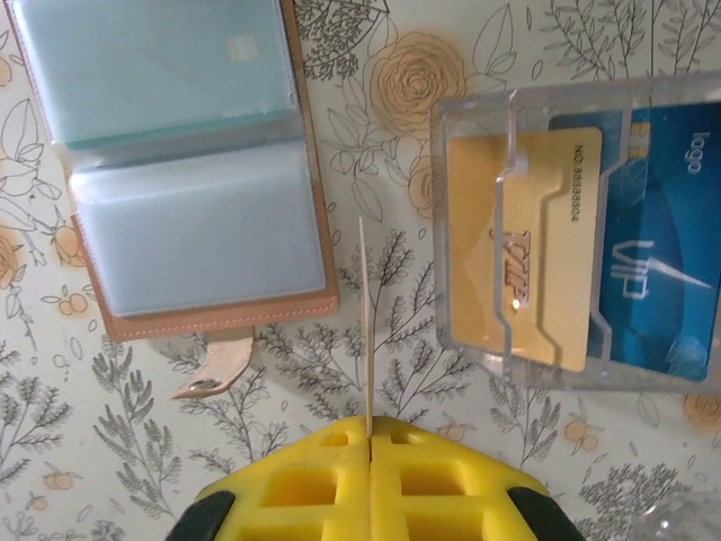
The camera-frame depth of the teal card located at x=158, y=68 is 16.1 cm.
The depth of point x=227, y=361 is 19.1 cm.
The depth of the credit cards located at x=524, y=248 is 16.2 cm.
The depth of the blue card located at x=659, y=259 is 14.6 cm.
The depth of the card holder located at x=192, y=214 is 17.7 cm.
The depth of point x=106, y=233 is 17.7 cm.
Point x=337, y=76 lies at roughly 17.3 cm from the camera.
